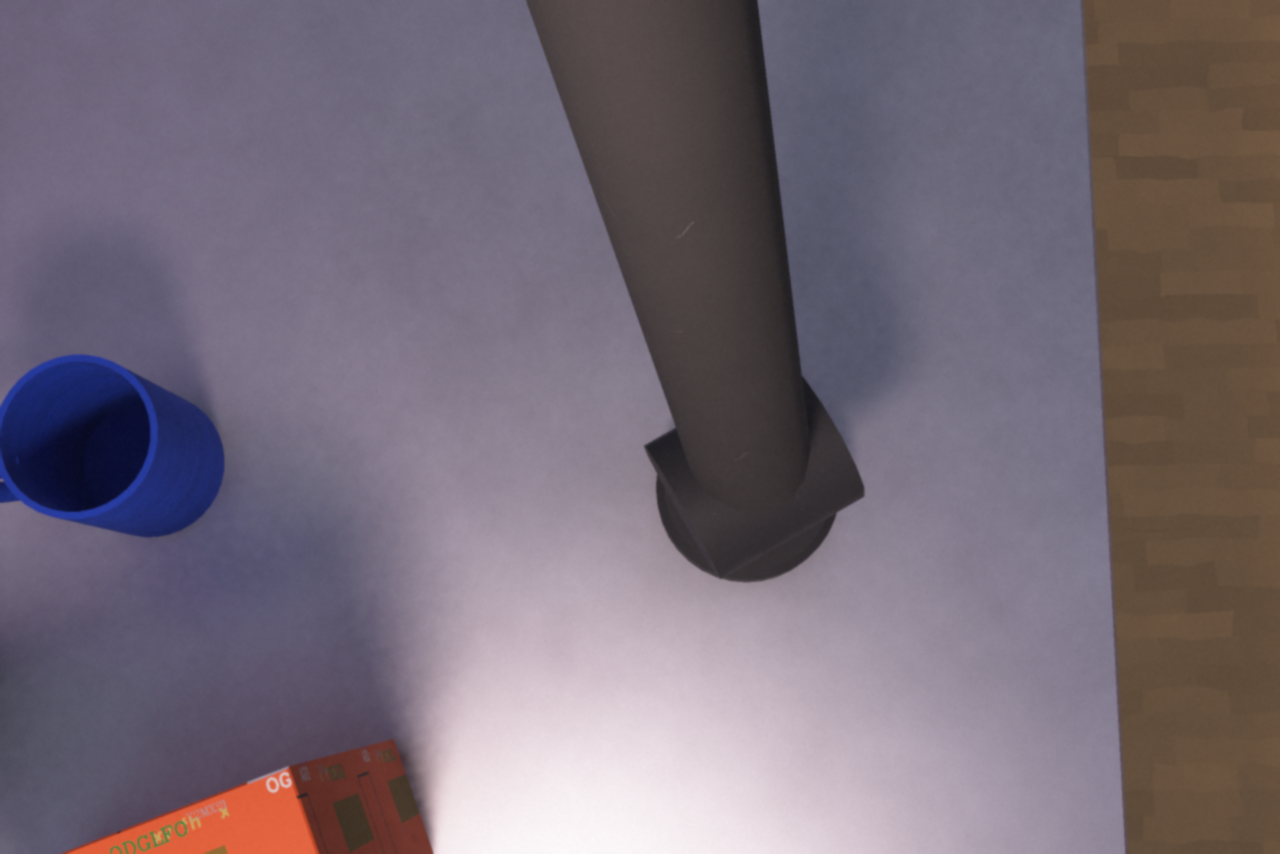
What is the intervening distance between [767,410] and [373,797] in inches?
10.07

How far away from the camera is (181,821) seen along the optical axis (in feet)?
1.91

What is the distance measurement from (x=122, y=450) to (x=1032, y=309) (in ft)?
1.45

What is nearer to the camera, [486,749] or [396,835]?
[396,835]

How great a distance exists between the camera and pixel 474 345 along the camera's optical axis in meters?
0.82

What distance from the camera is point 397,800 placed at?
2.460 feet

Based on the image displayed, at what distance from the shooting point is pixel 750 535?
27.03 inches

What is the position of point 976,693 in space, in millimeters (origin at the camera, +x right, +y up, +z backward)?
(157, -124, -792)

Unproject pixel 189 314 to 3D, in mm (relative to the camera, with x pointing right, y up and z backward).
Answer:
(-220, 55, -827)

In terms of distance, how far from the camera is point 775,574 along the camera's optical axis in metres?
0.77

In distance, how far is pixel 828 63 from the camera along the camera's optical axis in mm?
836

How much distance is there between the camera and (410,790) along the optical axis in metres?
0.79

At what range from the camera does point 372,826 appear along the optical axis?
680 millimetres

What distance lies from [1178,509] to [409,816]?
1145 millimetres

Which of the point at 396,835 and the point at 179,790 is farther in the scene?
the point at 179,790

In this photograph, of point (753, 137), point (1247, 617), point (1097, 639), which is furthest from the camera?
point (1247, 617)

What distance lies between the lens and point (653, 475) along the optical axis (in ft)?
2.66

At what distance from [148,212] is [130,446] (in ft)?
0.38

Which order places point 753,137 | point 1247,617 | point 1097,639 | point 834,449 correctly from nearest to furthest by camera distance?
point 753,137
point 834,449
point 1097,639
point 1247,617

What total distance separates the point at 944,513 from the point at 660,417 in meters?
0.14

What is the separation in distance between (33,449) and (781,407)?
1.177ft

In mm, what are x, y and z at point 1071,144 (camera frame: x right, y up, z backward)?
(210, 138, -827)

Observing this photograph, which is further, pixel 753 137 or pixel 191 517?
pixel 191 517
